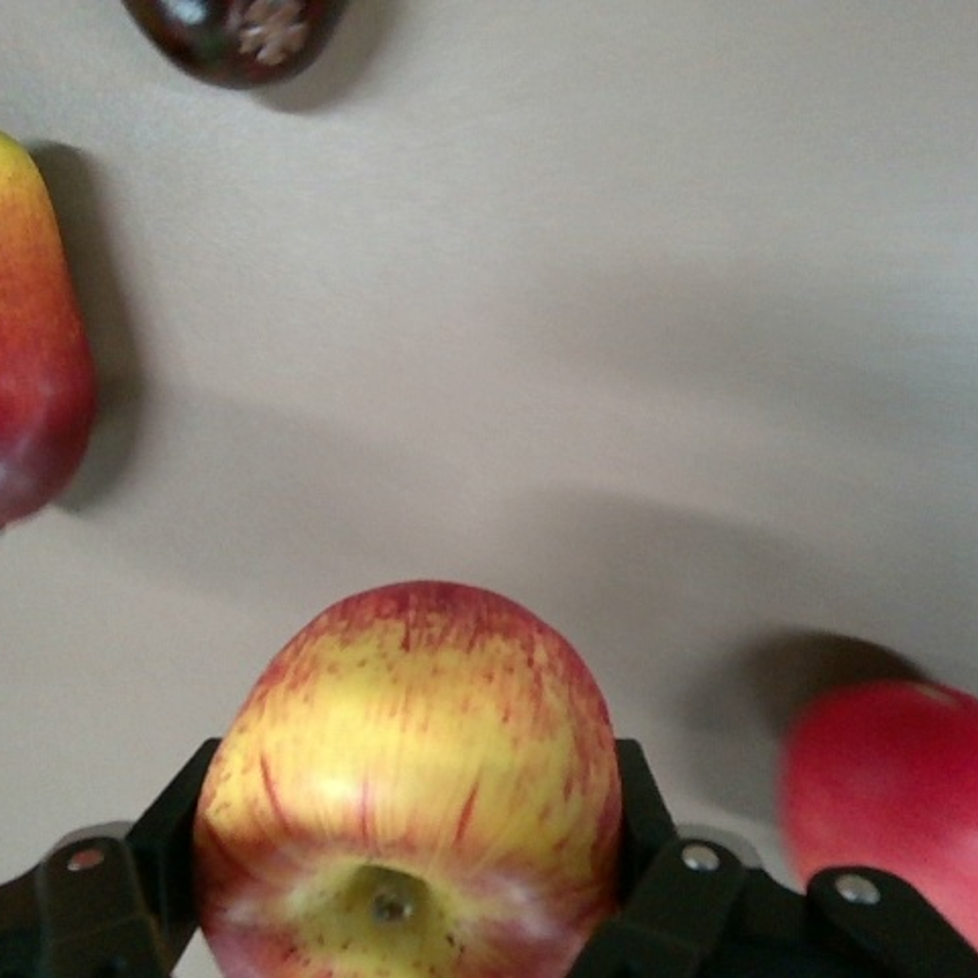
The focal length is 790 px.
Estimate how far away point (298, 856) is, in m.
0.112
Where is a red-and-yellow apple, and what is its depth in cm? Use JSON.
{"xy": [410, 809], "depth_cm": 10.8}
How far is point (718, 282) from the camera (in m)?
0.233
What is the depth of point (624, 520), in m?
0.259
